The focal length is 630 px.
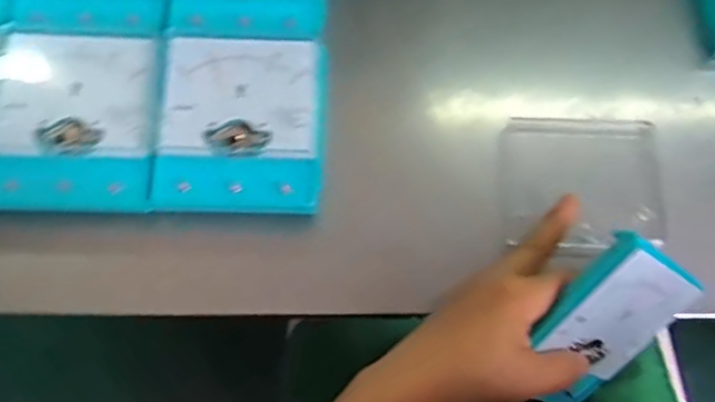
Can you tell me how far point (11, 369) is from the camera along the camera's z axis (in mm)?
1007

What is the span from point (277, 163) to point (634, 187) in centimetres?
23.5

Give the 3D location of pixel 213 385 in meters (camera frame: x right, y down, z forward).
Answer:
(-0.226, 0.289, 0.982)

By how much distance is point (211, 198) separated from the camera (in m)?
0.379

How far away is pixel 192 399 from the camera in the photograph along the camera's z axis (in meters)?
1.006

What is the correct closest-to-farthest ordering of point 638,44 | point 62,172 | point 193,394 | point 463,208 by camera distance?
point 62,172 → point 463,208 → point 638,44 → point 193,394

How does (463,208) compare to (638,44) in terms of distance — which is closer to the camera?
(463,208)

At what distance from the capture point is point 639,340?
378mm

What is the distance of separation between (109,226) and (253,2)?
172 mm

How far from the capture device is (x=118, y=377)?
1.019 metres

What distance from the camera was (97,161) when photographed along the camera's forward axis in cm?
38.0

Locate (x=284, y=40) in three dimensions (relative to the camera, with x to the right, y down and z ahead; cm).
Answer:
(-4.7, -10.2, 40.6)

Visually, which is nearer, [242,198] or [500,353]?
[500,353]

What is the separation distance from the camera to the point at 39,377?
1.015m

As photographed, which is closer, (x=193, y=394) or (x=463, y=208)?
(x=463, y=208)

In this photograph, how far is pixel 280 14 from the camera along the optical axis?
0.414 meters

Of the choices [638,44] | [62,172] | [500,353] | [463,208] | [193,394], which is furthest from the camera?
[193,394]

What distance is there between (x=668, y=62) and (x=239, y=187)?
33.9 cm

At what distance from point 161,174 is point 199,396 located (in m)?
0.713

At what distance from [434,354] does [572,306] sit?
3.12 inches

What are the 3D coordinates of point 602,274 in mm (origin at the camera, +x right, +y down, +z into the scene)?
(127, 38, 327)

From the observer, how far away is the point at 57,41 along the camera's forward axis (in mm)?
402

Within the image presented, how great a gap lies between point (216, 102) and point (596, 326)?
10.20 inches
